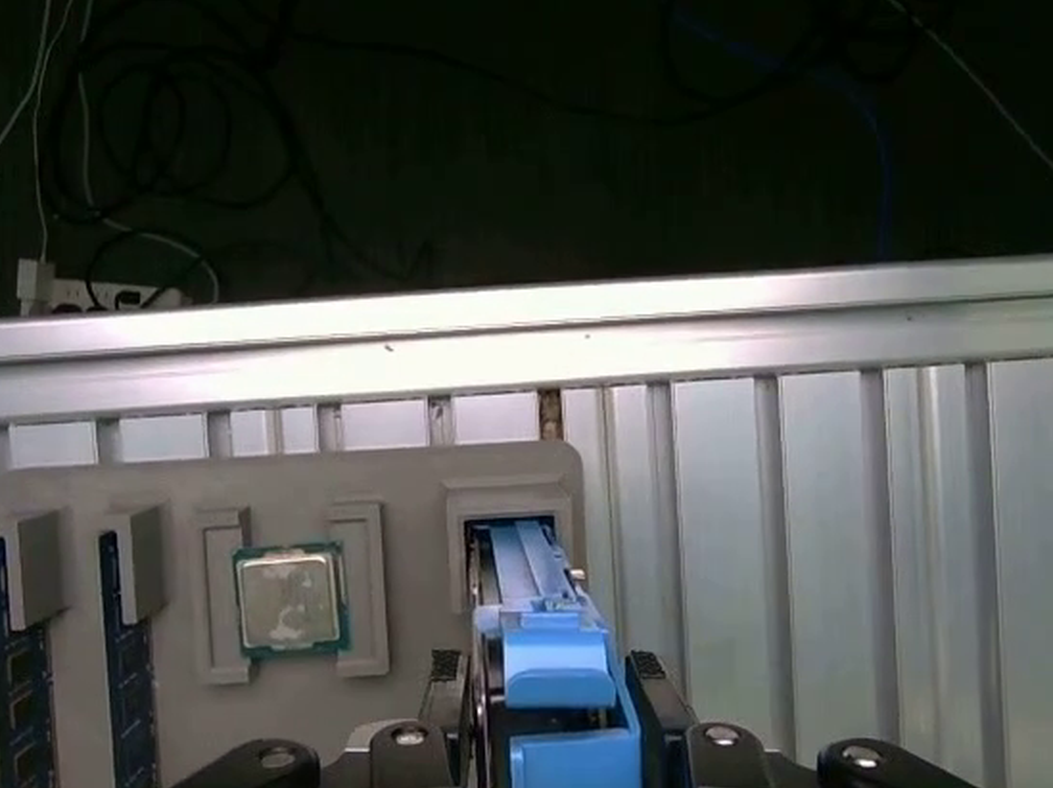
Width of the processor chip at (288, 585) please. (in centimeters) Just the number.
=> 3
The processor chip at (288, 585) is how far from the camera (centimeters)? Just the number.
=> 25
